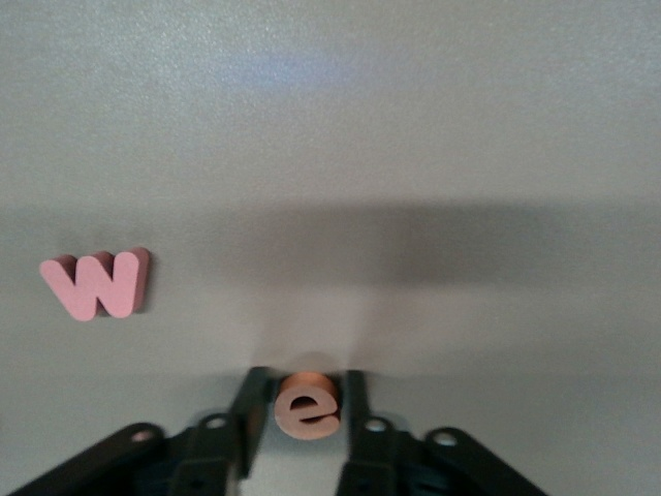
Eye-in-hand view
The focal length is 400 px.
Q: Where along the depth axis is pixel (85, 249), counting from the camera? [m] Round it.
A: 0.15
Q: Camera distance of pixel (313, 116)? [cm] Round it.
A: 13
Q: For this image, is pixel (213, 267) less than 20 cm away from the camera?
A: yep
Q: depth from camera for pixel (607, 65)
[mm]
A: 125
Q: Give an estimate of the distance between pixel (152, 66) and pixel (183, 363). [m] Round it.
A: 0.11
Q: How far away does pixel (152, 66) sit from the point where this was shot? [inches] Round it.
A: 5
